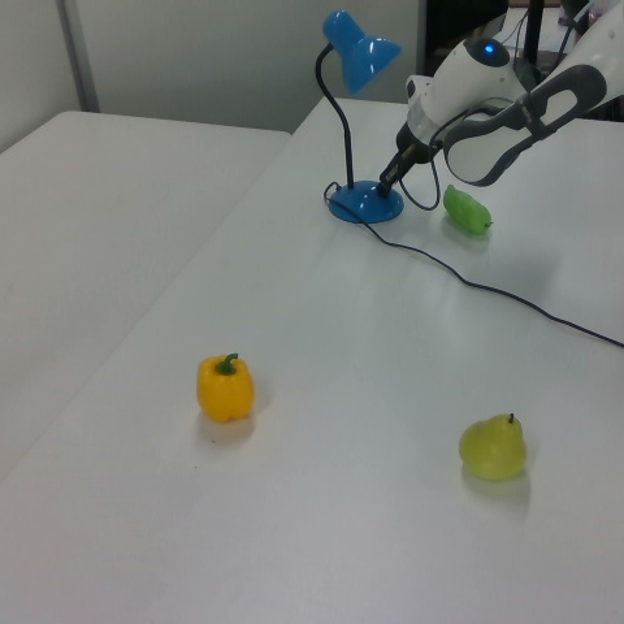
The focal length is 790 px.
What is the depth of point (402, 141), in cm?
132.0
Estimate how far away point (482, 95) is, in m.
1.187
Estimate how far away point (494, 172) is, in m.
1.148
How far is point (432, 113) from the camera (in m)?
1.238
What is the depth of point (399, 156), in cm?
133.8
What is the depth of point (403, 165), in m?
1.344
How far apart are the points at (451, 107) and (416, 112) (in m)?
0.072
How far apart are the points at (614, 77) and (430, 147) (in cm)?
35.0
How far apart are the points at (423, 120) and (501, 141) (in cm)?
18.3
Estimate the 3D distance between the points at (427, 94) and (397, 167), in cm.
14.8
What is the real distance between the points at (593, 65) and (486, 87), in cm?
19.2
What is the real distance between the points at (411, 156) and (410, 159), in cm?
0.6
